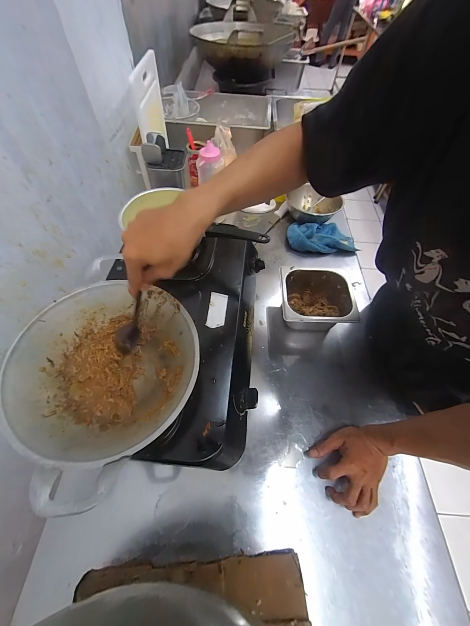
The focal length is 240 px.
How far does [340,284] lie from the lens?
2.062 feet

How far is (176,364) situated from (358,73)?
45.0 cm

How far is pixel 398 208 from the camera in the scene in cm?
34.1

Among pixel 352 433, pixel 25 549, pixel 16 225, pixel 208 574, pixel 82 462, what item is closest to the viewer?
pixel 82 462

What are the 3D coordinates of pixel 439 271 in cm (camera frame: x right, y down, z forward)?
(24.7, -5.0, 29.1)

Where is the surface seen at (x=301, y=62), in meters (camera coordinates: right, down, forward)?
(0.400, -1.501, 1.445)

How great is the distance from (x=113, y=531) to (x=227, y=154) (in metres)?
1.100

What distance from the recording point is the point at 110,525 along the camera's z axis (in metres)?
0.475

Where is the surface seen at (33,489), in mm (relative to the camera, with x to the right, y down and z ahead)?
(-219, 192, 262)

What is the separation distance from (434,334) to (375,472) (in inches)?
10.88

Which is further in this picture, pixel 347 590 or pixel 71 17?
pixel 71 17

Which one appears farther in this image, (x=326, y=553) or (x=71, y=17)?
(x=71, y=17)

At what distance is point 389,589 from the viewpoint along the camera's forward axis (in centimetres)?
39.9

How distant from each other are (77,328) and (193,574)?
1.470 feet

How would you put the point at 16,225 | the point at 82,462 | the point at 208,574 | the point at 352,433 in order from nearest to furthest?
1. the point at 82,462
2. the point at 208,574
3. the point at 352,433
4. the point at 16,225

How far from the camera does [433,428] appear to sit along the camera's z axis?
352 mm

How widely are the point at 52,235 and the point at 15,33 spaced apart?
0.385m

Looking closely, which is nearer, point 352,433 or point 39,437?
point 39,437

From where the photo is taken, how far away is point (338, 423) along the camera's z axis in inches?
20.65

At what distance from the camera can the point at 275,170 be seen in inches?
13.55

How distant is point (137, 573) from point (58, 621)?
0.683 feet

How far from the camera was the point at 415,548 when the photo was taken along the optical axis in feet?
1.380

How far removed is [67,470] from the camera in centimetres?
28.5
